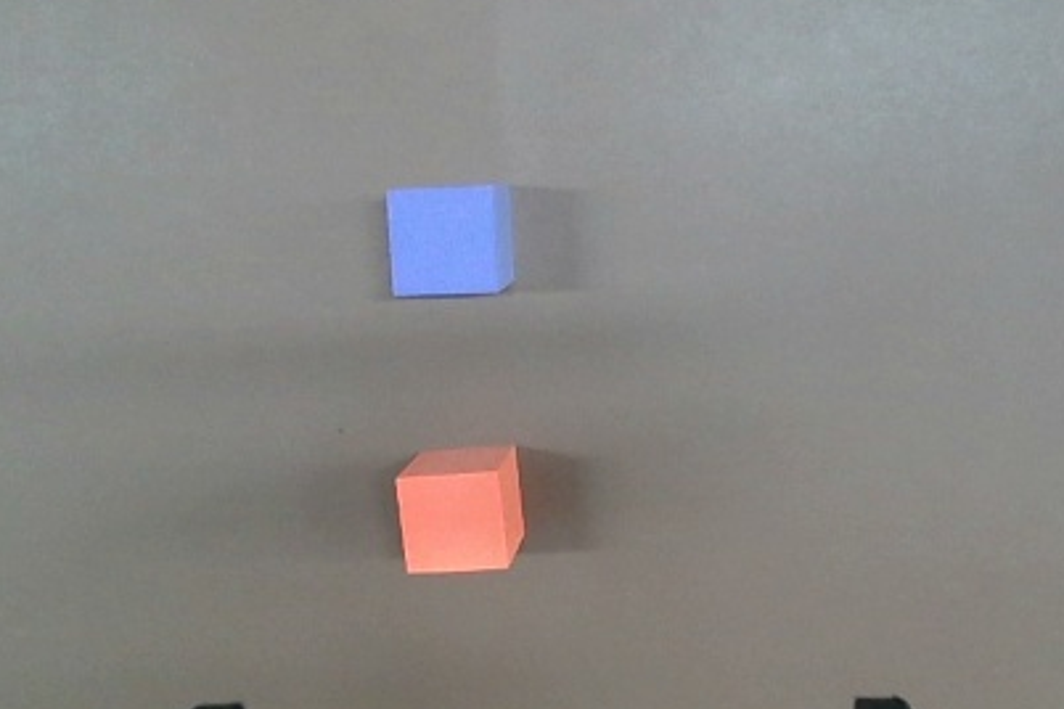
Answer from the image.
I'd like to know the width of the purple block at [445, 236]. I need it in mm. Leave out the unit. 69
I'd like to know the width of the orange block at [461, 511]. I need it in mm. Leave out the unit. 74
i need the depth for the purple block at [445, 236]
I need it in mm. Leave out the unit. 574
